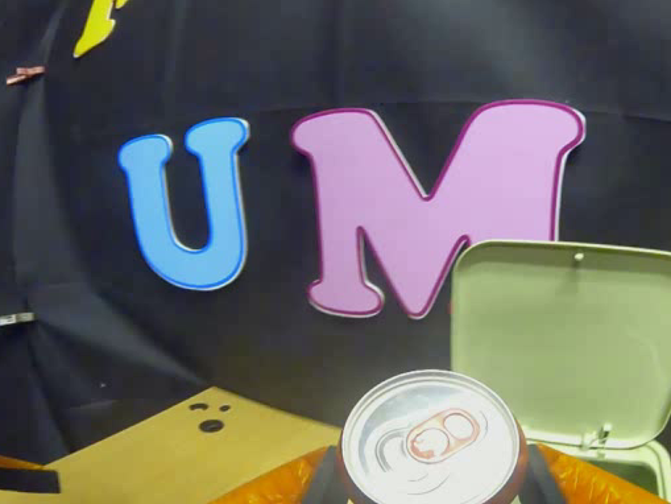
Depth order question: does the pop can at (434, 453) come after the spot at pixel (191, 224) going away from the camera? (Y/N)
Answer: N.
Would you say the spot at pixel (435, 395) sits under 200mm away from the camera? (Y/N)
Answer: Y.
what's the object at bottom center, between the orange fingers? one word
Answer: Can
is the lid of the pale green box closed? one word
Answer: No
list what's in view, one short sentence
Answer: There's a drink can between orange gripper fingers, an open pale green box, a tan board with holes, and blue, pink and yellow letter cutouts on a black cloth.
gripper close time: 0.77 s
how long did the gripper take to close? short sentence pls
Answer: The gripper took 0.77 s to close.
